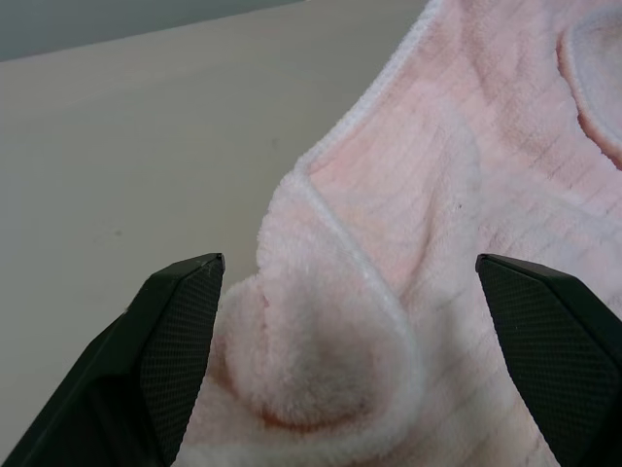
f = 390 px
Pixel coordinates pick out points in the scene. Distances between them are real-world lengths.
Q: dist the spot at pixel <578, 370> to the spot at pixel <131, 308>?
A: approximately 8.0 cm
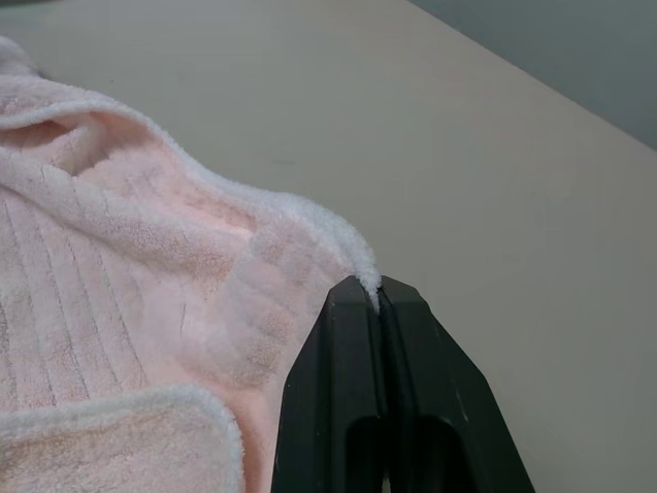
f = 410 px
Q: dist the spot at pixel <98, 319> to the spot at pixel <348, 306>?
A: approximately 9.7 cm
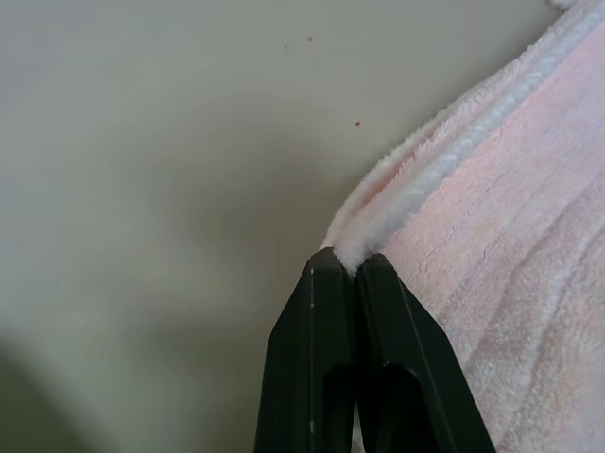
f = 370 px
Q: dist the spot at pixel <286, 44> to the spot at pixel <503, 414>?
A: approximately 16.8 cm
